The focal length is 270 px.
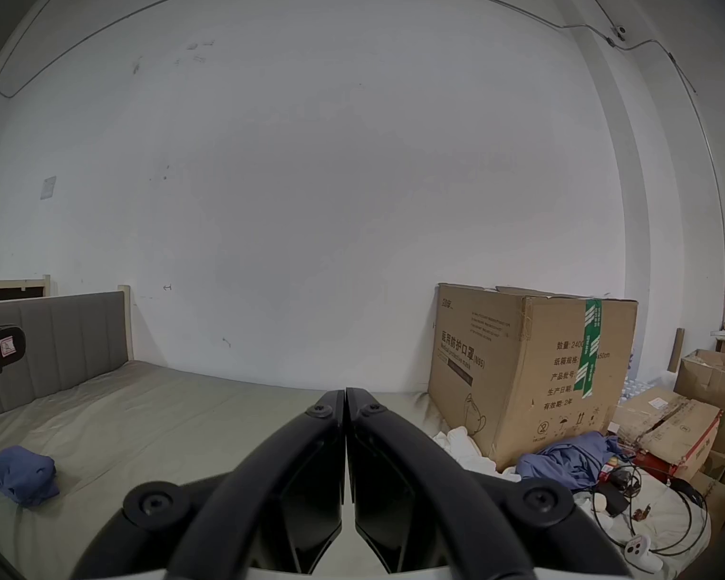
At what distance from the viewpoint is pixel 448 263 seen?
1151 millimetres

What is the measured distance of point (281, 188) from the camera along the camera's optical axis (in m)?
1.082

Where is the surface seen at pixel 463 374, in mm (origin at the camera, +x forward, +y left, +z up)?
(834, -336, -283)

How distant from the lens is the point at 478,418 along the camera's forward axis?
0.694 metres

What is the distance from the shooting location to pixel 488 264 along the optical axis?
1162mm

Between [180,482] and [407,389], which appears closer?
[180,482]

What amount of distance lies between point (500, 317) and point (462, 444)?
37.2 centimetres

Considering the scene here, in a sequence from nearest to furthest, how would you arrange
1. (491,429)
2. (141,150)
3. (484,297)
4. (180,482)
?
1. (180,482)
2. (491,429)
3. (484,297)
4. (141,150)

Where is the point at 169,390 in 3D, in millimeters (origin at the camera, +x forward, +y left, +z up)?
(857, 763, -417)

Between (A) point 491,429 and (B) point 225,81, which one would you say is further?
(B) point 225,81

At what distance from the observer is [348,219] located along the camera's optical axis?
1111mm

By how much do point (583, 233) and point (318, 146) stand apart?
1.489m

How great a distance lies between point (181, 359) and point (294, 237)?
81.9 centimetres

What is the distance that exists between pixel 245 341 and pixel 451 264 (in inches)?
38.36

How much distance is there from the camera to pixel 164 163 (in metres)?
1.026

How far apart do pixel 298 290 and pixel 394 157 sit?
0.722m

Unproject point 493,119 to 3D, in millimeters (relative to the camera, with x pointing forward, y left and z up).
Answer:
(1108, -688, 864)

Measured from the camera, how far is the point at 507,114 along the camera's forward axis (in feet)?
3.635

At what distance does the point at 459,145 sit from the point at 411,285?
708 mm

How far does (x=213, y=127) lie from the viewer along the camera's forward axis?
40.67 inches

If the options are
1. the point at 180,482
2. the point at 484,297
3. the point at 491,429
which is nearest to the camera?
the point at 180,482

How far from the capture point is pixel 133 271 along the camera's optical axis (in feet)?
3.446

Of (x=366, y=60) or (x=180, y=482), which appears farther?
(x=366, y=60)
